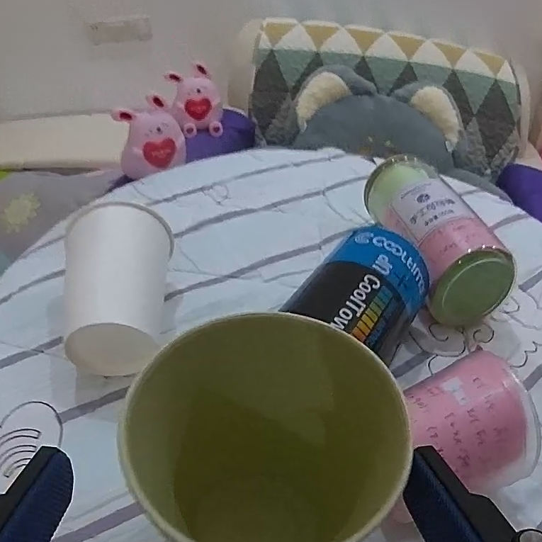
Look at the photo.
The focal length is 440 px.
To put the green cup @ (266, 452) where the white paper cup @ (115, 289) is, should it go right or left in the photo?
left

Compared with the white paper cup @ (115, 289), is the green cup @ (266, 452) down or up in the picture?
down

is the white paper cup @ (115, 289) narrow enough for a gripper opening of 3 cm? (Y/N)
N

